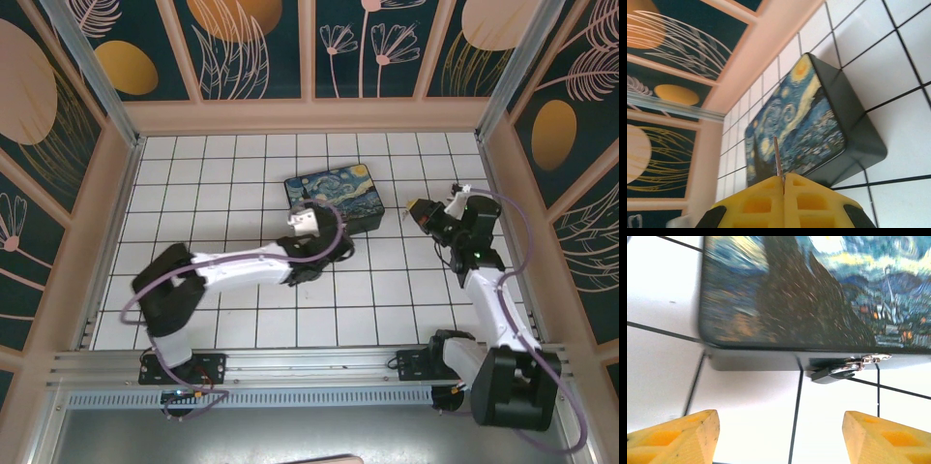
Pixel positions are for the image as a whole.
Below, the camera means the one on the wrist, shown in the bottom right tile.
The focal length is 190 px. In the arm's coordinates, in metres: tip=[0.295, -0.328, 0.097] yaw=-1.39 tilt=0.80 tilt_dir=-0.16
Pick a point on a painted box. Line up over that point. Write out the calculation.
Painted box: at (793, 293)
Where the gripper would land: (749, 413)
Gap right in the picture: about 0.009 m
Gap up in the picture: about 0.076 m
Picture right, in the arm's axes = (cos(yaw), sin(yaw)) = (cos(-1.39), sin(-1.39)) = (0.180, -0.984)
Picture up, in the arm's axes = (-sin(yaw), cos(yaw)) = (0.984, 0.180)
Move = gap right * picture right + gap up * picture up = 0.009 * (0.180, -0.984) + 0.076 * (0.984, 0.180) = (0.076, 0.005) m
New position = tip + move = (0.295, -0.328) + (0.076, 0.005) = (0.371, -0.323) m
Distance to move = sqrt(0.076^2 + 0.005^2) = 0.076 m
Lined up already (within 0.02 m)? 0.076 >= 0.02, so no
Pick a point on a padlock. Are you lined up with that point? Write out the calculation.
Padlock: at (840, 370)
Where the gripper would land: (749, 413)
Gap right in the picture: about 0.068 m
Gap up in the picture: about 0.036 m
Picture right, in the arm's axes = (cos(yaw), sin(yaw)) = (cos(-1.39), sin(-1.39)) = (0.180, -0.984)
Picture up, in the arm's axes = (-sin(yaw), cos(yaw)) = (0.984, 0.180)
Move = gap right * picture right + gap up * picture up = 0.068 * (0.180, -0.984) + 0.036 * (0.984, 0.180) = (0.048, -0.060) m
New position = tip + move = (0.295, -0.328) + (0.048, -0.060) = (0.343, -0.388) m
Distance to move = sqrt(0.048^2 + (-0.060)^2) = 0.077 m
Lined up (within 0.02 m)? 0.077 >= 0.02, so no
